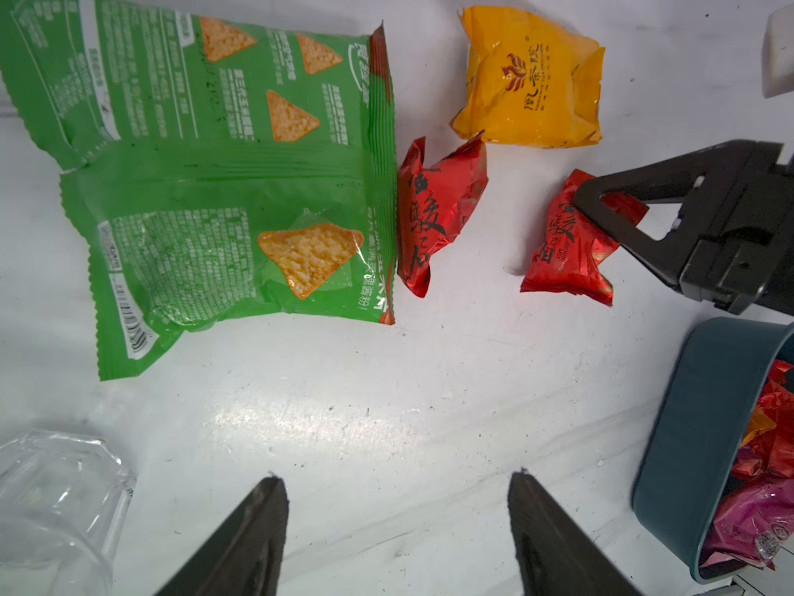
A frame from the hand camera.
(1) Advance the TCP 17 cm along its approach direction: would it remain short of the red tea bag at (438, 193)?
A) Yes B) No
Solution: B
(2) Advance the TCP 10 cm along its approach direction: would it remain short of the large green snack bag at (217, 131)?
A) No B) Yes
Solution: A
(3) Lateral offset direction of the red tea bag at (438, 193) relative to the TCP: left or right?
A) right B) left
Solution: A
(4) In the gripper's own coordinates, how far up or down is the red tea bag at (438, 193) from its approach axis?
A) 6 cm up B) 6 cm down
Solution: A
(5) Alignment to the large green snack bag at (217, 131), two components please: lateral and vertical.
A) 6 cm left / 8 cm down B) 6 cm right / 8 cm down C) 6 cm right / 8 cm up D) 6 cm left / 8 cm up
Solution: D
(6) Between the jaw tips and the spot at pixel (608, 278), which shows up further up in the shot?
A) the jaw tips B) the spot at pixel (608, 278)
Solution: B
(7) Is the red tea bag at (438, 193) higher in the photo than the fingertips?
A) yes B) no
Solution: A
